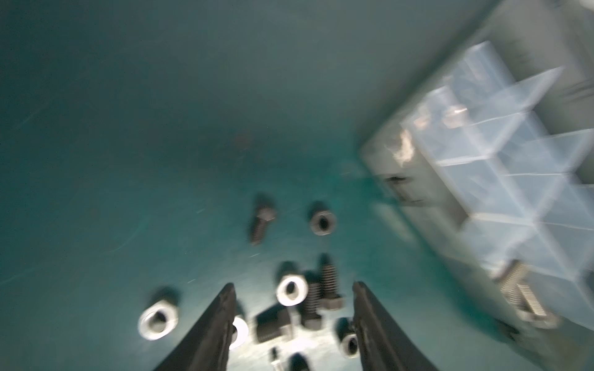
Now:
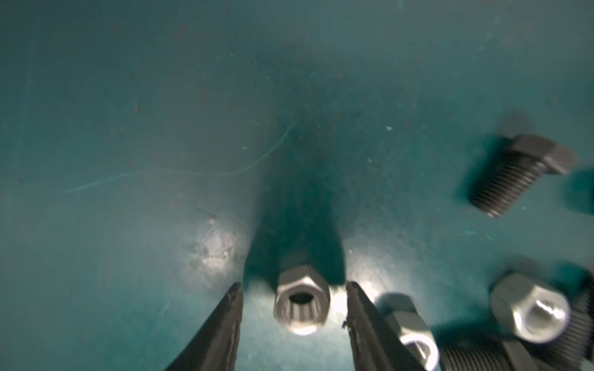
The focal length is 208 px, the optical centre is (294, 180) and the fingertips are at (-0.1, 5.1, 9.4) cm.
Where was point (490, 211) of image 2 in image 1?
[253, 243]
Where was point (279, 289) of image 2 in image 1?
[148, 315]
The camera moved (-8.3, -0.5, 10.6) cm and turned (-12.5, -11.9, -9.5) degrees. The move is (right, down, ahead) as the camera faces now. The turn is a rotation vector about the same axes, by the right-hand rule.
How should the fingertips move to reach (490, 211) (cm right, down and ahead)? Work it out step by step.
In image 1: (253, 243)
Lens distortion: small
Without the rotation = (253, 243) rotated by (12.5, 11.9, 9.5) degrees = (292, 191)
Shift in x = 292 - 490 = -198 px
Pixels from centre = 292 - 294 = -2 px
Depth = (focal length * move right - pixels from centre * move ahead) / shift = (208 * (-8.3) - (-2) * 10.6) / (-198) = (-1726.4 - (-21.2)) / (-198) = -1705.2 / (-198) = 8.6 cm
Right of the camera = (x - centre x) * depth / focal length = (490 - 294) * 8.6 / 208 = 8.1 cm
Down from the camera = (y - centre y) * depth / focal length = (211 - 180) * 8.6 / 208 = 1.3 cm
From the fingertips = (right, down, depth) - fingertips = (8.1, 1.3, 8.6) - (-0.1, 5.1, 9.4) = (8.2, -3.8, -0.8) cm
Between the fingers? no
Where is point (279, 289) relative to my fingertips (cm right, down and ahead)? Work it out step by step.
In image 1: (148, 315)
Lens distortion: small
Without the rotation = (148, 315) rotated by (12.5, 11.9, 9.5) degrees = (202, 230)
Shift in x = 202 - 279 = -77 px
Pixels from centre = 202 - 294 = -92 px
Depth = (focal length * move right - pixels from centre * move ahead) / shift = (208 * (-8.3) - (-92) * 10.6) / (-77) = (-1726.4 - (-975.2)) / (-77) = -751.2 / (-77) = 9.8 cm
Right of the camera ≈ -0.7 cm
Down from the camera ≈ 4.8 cm
From the fingertips = (right, down, depth) - fingertips = (-0.7, 4.8, 9.8) - (-0.1, 5.1, 9.4) = (-0.6, -0.3, 0.4) cm
Between the fingers? yes
